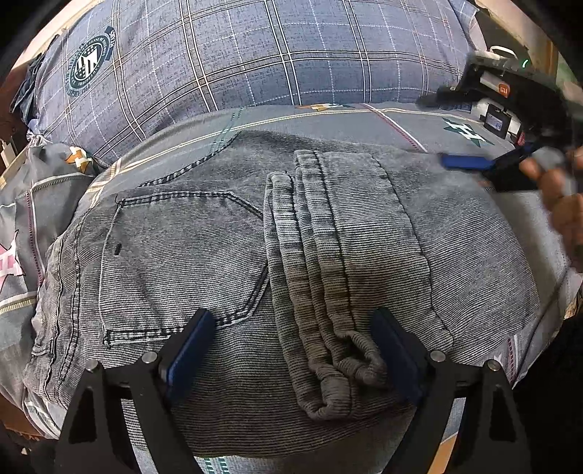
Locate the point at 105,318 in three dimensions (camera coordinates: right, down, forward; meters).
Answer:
(-0.113, 0.042, 0.097)

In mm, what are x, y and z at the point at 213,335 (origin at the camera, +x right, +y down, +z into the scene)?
(-40, 44, 106)

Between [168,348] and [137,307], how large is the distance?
51 mm

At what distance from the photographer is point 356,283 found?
11.4 centimetres

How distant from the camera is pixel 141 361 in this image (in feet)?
0.212

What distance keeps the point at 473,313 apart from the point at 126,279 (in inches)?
8.18

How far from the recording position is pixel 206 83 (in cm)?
29.9

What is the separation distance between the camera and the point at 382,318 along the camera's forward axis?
0.309ft

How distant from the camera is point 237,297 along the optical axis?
0.391ft

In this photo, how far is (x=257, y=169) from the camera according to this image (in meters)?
0.176

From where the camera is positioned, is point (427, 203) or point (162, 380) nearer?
point (162, 380)

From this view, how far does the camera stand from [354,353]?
0.320 feet

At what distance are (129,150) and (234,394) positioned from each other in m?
0.494

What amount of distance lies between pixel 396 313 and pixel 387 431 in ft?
0.218

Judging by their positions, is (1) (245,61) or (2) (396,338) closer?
(2) (396,338)

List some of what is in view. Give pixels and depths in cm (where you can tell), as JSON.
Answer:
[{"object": "blue plaid pillow", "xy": [255, 55]}, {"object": "stacked leg hems", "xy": [313, 277], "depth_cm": 11.9}, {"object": "grey denim pants", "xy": [226, 263], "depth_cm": 12.9}]

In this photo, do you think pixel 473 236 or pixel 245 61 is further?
pixel 245 61

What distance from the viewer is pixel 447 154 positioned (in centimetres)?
20.6
